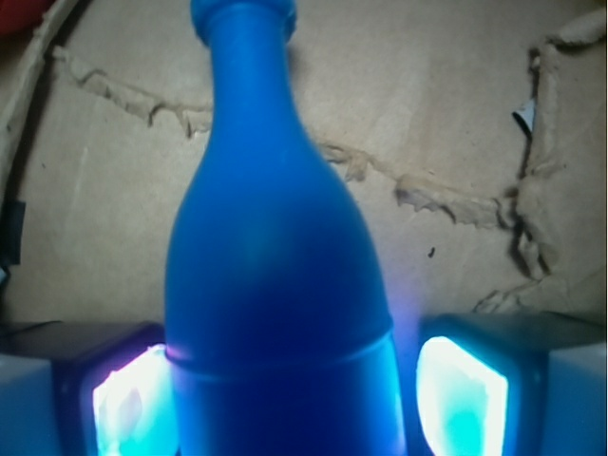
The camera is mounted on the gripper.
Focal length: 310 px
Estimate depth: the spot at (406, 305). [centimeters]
6.3cm

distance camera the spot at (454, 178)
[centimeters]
6.2cm

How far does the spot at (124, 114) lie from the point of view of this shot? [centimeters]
6.3cm

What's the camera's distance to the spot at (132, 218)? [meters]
0.063m

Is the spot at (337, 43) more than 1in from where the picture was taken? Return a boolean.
true

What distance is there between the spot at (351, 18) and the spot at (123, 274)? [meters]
0.070m

